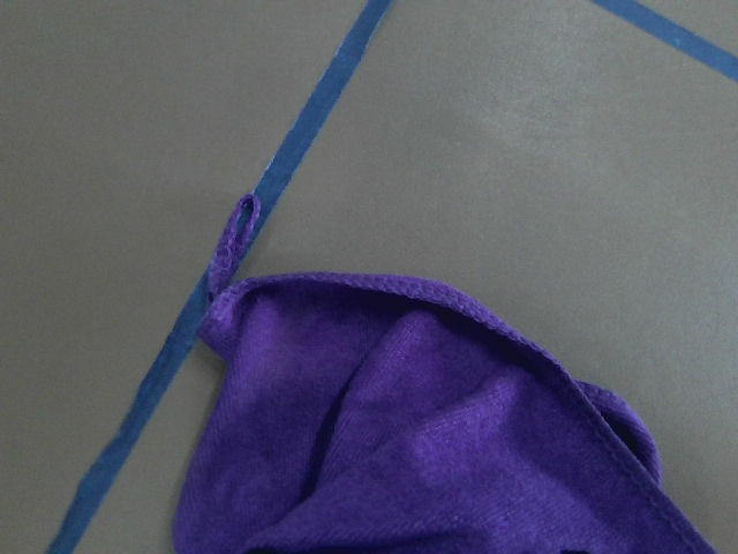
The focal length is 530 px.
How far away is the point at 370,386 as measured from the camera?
0.600ft

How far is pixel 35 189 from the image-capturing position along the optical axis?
0.664 feet

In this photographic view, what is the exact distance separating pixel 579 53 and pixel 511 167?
0.200 feet

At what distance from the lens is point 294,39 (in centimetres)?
21.9

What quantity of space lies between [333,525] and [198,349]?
0.082 m

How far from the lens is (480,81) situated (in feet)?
0.731

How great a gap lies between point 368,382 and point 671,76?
186mm

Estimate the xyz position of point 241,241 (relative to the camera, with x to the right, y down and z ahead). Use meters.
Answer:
(-0.049, -0.013, 0.205)

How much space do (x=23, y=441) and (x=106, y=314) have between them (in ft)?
0.172

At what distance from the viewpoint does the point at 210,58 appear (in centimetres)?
21.5

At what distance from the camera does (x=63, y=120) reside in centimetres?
20.7

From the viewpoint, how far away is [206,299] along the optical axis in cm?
20.1

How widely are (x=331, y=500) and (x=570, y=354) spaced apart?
4.31 inches

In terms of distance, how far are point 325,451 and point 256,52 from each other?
0.158 meters

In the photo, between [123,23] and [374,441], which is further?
[123,23]

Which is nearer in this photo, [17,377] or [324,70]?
[17,377]

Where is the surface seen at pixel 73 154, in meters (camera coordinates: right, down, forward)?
(-0.114, -0.047, 0.205)

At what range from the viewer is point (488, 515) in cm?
16.5

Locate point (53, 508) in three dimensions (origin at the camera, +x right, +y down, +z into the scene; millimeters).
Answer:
(-112, 83, 187)

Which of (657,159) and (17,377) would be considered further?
(657,159)

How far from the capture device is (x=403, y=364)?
186 mm
